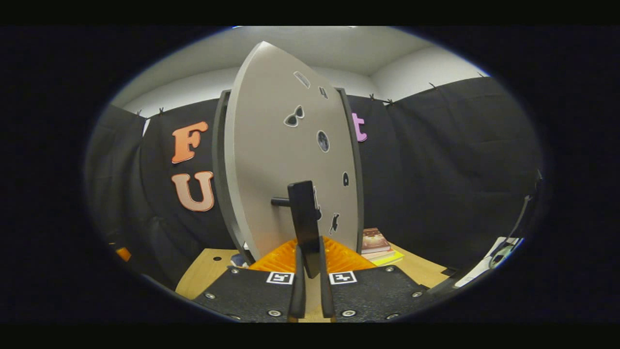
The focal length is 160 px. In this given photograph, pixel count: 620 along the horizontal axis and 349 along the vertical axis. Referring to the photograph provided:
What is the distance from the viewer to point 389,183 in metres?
1.133

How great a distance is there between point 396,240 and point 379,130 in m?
1.113

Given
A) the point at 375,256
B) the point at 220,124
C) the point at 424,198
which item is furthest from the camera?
the point at 424,198

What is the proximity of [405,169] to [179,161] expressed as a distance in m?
1.716

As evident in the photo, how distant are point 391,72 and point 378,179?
1.673m

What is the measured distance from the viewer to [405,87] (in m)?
1.244

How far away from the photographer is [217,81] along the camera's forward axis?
1.058 metres

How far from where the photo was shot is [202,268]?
0.604 m

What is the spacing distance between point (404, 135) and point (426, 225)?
0.899 metres

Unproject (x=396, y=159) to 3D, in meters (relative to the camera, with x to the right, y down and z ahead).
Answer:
(0.736, -0.186, 1.161)

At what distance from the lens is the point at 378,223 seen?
110.8 centimetres

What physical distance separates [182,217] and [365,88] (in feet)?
8.407

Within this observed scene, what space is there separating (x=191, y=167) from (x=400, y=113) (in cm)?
170.9

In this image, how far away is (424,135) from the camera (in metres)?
0.948

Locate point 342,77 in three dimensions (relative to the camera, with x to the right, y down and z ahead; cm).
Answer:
(41.3, -150.4, 159.1)

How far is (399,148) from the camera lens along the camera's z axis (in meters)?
1.170

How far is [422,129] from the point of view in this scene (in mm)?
953

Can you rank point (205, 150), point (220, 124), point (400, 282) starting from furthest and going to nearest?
point (205, 150)
point (220, 124)
point (400, 282)

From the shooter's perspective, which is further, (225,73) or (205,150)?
(225,73)

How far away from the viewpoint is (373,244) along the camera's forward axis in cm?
69.2

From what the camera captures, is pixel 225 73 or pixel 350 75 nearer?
pixel 225 73

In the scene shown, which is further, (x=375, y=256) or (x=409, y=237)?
(x=409, y=237)

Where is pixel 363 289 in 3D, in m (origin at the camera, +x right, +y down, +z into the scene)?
(0.026, 0.062, 0.053)
